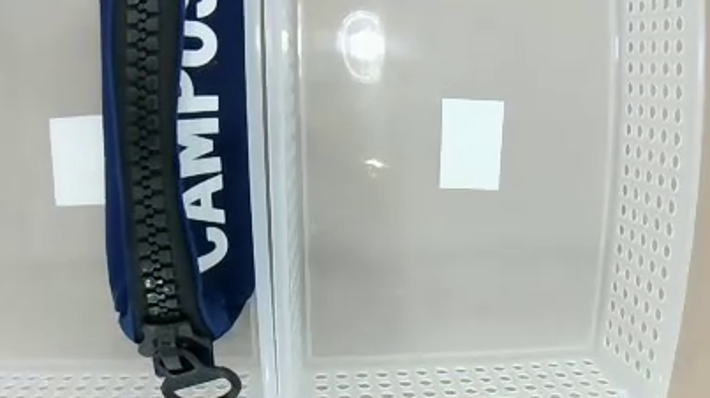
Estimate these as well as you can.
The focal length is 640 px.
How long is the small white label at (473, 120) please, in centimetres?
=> 4.9 centimetres
